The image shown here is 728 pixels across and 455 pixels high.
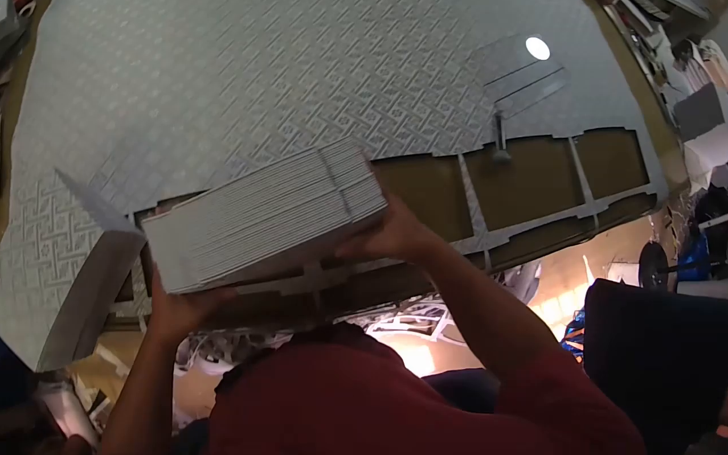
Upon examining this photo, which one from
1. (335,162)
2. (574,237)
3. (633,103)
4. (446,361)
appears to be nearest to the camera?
(335,162)

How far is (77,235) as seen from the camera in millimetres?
319

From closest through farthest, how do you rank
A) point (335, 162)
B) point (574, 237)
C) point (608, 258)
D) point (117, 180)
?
point (335, 162) → point (117, 180) → point (574, 237) → point (608, 258)

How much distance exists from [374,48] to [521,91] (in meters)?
0.311

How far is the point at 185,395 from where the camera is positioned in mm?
1179

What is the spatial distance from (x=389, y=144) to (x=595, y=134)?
0.496 m

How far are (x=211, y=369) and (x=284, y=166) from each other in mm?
1084

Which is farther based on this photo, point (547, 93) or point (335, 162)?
point (547, 93)

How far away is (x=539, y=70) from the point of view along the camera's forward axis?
638 millimetres

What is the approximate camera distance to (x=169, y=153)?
0.503m

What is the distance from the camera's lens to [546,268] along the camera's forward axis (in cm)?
156.6

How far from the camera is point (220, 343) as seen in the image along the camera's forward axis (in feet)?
3.750

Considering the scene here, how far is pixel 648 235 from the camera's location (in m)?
1.711

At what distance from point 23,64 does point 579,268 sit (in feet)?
7.662

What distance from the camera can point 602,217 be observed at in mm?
602

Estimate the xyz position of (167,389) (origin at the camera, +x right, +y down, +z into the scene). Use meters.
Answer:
(-0.244, 0.222, 0.367)

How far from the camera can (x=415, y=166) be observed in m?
0.563

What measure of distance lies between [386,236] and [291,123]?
26.3 centimetres

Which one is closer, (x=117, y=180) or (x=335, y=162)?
(x=335, y=162)

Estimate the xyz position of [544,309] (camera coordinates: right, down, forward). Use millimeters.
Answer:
(890, 431, 1534)

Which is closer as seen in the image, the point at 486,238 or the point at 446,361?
the point at 486,238

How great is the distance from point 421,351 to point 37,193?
1.401m

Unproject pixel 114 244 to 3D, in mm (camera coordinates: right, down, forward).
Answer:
(-321, 34, 372)
